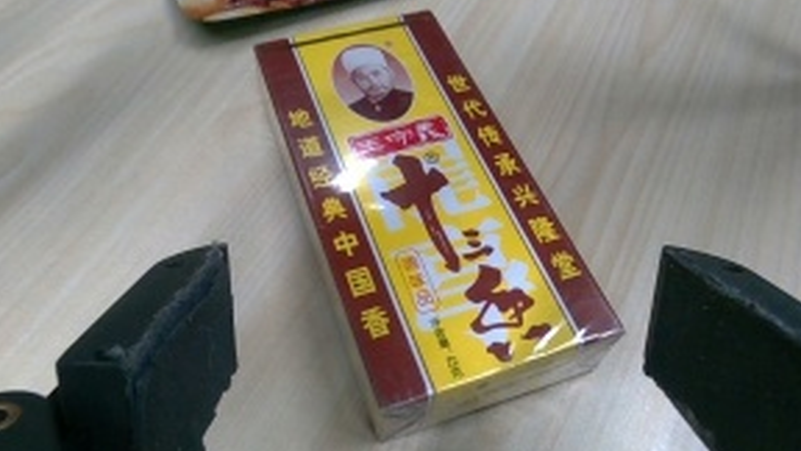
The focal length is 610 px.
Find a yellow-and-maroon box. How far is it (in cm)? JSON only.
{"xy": [482, 321], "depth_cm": 13.5}
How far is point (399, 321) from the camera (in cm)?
13.4
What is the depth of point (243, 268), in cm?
16.8
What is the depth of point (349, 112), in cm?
16.8
